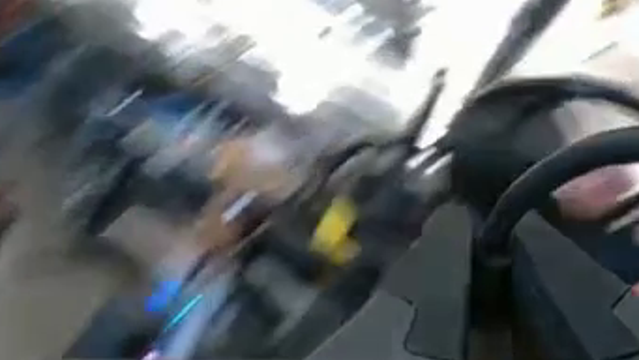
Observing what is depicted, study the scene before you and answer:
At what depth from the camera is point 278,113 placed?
4.601 metres

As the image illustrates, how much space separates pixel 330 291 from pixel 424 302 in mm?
214

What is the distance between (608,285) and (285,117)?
14.951ft

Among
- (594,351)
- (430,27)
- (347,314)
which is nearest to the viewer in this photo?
(594,351)

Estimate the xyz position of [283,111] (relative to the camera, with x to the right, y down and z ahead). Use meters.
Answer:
(-0.245, -0.512, 4.586)

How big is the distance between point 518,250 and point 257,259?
22.5 centimetres

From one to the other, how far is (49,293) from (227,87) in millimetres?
1938

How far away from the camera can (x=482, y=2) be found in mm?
3696

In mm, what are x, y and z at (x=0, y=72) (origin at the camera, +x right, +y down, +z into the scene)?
(-1938, -680, 4084)

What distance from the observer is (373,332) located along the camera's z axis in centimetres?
6.5

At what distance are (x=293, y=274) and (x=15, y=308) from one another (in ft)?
9.853

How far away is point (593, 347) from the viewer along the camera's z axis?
0.058 metres

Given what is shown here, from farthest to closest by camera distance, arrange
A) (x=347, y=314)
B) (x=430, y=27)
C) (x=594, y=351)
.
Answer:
1. (x=430, y=27)
2. (x=347, y=314)
3. (x=594, y=351)

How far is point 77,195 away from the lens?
4145mm

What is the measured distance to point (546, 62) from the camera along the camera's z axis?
3749 mm

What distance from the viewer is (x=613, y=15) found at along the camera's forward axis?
3.430 metres

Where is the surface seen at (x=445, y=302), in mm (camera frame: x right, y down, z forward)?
(15, 14, 70)

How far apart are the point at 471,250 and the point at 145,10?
187.04 inches

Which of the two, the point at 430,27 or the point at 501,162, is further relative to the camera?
the point at 430,27

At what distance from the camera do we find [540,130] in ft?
0.961

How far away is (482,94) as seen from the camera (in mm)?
312

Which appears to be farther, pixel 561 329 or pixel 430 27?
pixel 430 27

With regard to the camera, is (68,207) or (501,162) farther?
(68,207)
